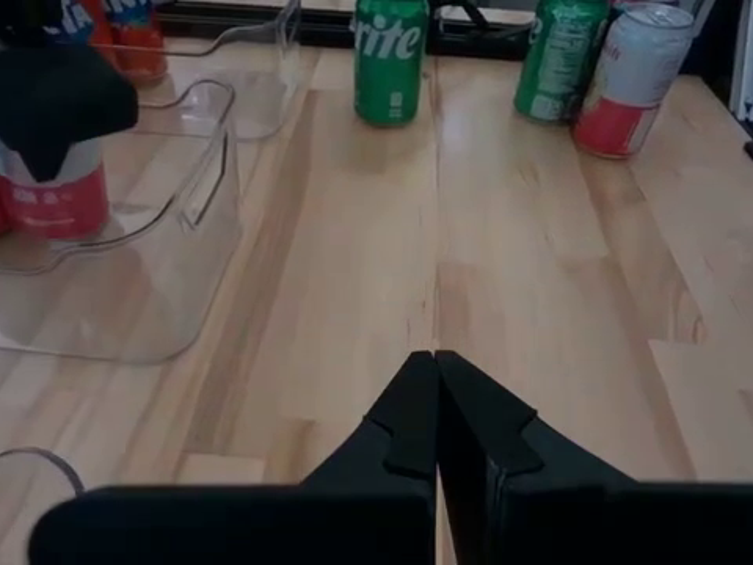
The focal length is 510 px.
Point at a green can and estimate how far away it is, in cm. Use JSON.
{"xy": [570, 22], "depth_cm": 45.2}
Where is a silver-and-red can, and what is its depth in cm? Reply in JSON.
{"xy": [647, 46], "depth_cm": 41.1}
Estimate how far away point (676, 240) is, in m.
0.41
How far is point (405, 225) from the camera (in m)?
0.41
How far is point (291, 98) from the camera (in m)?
0.54
